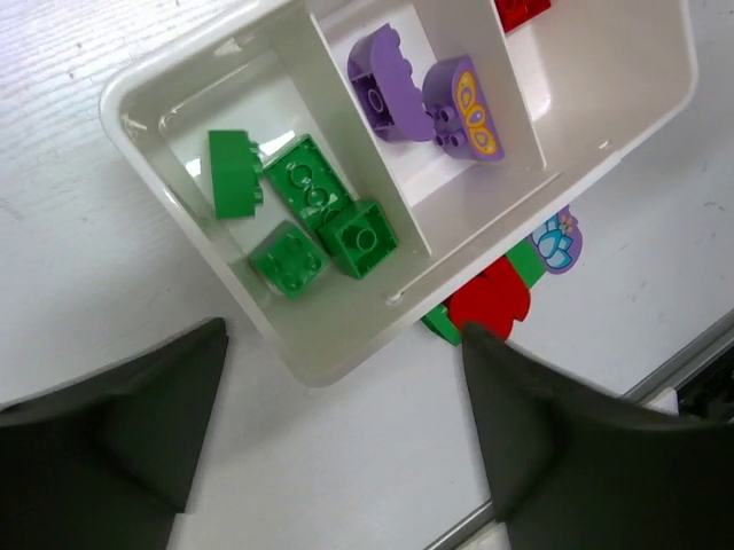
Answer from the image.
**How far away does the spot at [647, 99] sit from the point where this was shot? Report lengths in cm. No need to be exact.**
Close to 26 centimeters.

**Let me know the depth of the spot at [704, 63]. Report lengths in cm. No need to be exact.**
It's roughly 37 centimeters from the lens.

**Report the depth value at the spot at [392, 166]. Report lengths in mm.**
About 281 millimeters from the camera.

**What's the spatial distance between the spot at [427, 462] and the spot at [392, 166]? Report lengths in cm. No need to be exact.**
About 24 centimeters.

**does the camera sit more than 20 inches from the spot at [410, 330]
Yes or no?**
No

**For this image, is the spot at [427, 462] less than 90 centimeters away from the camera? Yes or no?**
Yes

